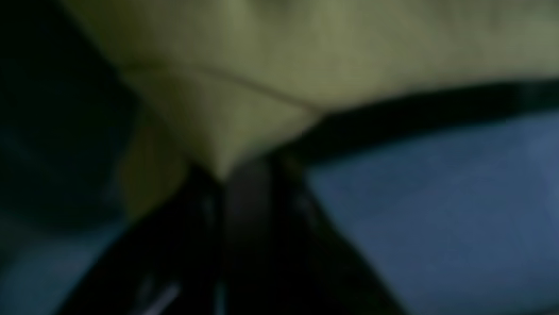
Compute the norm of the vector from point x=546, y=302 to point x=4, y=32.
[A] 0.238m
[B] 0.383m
A
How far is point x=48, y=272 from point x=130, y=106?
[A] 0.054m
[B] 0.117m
A
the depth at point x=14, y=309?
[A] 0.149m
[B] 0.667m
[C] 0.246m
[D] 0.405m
A
